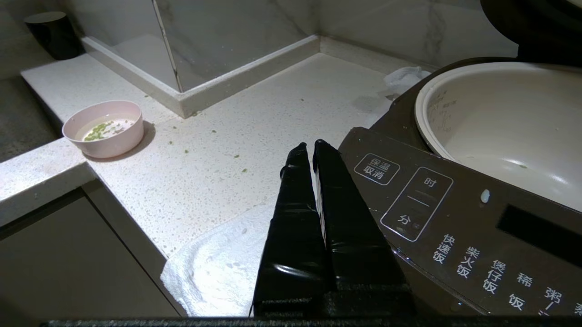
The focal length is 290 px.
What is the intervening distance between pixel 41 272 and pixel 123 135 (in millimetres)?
314

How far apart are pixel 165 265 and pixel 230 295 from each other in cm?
9.2

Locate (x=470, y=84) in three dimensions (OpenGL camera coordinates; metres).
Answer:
(0.203, 0.091, -0.331)

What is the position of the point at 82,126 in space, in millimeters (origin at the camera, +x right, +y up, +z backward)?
(-372, 66, -519)

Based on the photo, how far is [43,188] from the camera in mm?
462

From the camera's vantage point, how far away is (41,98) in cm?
65.3

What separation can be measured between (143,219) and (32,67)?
27.00 inches

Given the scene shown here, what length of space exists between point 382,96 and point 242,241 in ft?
1.450

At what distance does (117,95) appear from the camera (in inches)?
25.53

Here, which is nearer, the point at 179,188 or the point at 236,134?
the point at 179,188

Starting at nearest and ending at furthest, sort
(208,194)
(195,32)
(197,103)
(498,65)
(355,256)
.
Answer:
1. (355,256)
2. (498,65)
3. (208,194)
4. (195,32)
5. (197,103)

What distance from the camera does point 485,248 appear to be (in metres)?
0.133

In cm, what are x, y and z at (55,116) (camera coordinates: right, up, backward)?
(-50.3, 10.2, -62.0)

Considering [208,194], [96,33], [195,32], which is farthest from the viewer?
[96,33]

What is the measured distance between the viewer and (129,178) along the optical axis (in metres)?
0.458

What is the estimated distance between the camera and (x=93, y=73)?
725 mm

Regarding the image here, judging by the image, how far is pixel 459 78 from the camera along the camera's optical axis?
1.050 feet

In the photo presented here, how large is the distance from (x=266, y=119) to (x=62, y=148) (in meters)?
0.365

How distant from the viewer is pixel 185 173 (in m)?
0.463

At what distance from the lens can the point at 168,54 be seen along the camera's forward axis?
513mm

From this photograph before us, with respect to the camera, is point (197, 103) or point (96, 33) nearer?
point (197, 103)

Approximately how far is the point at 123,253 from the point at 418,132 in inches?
26.64

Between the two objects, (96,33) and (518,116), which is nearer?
(518,116)
